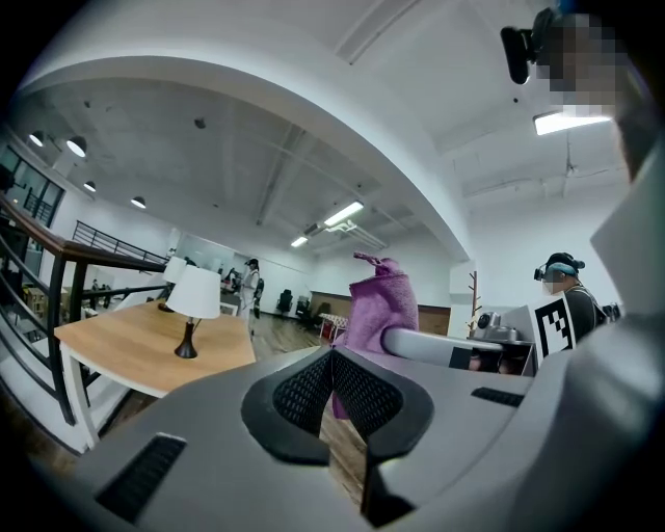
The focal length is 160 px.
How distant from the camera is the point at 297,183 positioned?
3.39m

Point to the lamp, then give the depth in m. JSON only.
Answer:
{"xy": [194, 302], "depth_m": 0.457}

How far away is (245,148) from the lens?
2621 mm

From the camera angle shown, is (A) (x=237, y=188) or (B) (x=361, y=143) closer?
(B) (x=361, y=143)

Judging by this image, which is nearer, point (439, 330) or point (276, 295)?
point (439, 330)

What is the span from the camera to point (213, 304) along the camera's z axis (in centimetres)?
52.7

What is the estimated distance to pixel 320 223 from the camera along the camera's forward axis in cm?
376.2

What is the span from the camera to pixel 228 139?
2387mm

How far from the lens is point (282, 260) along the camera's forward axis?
257.35 inches

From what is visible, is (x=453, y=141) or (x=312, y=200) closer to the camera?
(x=453, y=141)

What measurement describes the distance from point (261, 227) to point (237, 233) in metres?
1.02

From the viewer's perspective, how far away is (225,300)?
2256mm

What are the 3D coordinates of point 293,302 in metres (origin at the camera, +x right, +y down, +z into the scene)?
(-1.647, 1.517, 6.620)

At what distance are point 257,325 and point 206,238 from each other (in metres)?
4.21

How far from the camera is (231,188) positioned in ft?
13.59

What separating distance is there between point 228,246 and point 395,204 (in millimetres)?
6120

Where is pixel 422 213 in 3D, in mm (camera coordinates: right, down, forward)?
(938, -564, 1447)

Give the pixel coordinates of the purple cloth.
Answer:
(376, 304)

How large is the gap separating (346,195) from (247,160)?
246.7 cm
